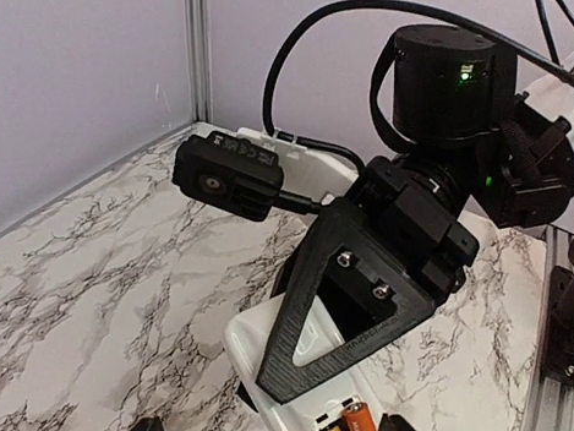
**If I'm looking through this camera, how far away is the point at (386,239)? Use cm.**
17.9 centimetres

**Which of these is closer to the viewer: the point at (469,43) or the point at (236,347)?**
the point at (236,347)

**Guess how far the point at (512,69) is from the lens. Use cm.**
19.0 centimetres

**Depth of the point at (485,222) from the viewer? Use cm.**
60.7 centimetres

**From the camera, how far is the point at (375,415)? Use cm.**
15.8 centimetres

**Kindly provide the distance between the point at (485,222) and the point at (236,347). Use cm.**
55.9 centimetres

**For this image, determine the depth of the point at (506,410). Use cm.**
34.8 centimetres

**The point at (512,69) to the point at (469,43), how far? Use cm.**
2.8 centimetres

